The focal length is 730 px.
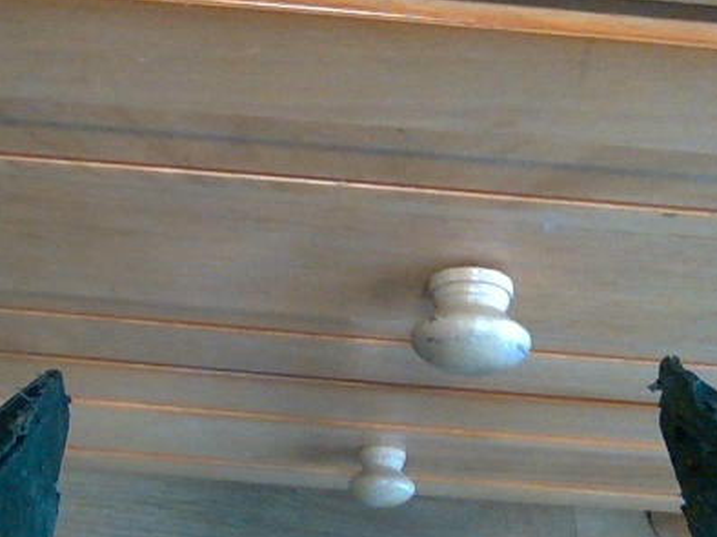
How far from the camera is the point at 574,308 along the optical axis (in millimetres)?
175

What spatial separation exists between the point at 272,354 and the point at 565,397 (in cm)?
9.2

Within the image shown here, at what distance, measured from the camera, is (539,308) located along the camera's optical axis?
175 mm

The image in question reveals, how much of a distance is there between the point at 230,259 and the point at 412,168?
5.1 cm

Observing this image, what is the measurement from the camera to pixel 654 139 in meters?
0.12

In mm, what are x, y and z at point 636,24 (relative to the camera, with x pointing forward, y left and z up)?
(101, -38, 34)

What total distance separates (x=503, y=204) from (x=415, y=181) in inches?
0.71

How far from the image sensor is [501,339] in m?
0.15

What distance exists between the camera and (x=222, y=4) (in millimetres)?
98

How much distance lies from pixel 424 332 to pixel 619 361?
7.4 cm

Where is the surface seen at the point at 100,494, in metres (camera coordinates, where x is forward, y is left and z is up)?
(0.444, 0.160, -0.140)

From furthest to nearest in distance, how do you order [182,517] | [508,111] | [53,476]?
[182,517] → [508,111] → [53,476]

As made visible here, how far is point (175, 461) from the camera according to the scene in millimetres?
326

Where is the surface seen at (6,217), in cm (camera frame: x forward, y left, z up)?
(14.8, 7.5, 1.1)

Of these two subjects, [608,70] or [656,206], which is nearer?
[608,70]

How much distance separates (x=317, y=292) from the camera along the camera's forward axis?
0.17 m

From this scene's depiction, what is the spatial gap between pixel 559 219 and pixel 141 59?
0.08m

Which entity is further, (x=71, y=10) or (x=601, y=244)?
(x=601, y=244)

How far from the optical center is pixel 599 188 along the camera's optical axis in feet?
0.44

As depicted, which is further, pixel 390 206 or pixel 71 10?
pixel 390 206

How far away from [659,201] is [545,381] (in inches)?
3.55

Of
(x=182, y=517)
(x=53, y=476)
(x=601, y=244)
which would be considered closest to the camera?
(x=53, y=476)

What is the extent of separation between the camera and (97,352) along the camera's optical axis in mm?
212
